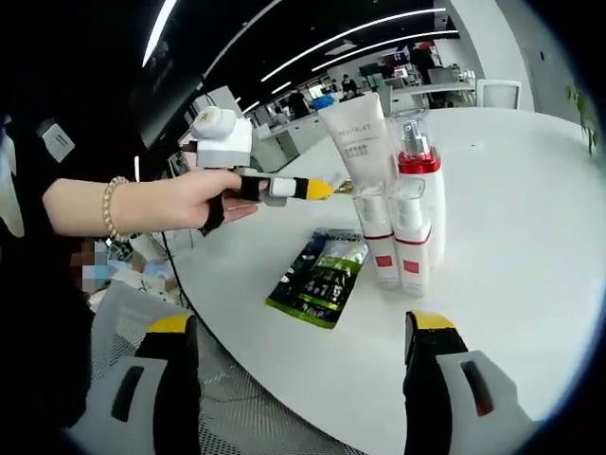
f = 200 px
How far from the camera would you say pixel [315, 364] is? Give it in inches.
6.7 inches.
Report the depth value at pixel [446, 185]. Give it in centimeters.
28.2 centimeters.
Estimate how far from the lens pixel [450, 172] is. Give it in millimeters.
Depth: 303 millimeters.
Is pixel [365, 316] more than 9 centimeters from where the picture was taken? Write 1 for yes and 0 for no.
1
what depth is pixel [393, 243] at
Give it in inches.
Somewhere near 6.2 inches.
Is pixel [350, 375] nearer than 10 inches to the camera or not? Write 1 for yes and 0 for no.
1
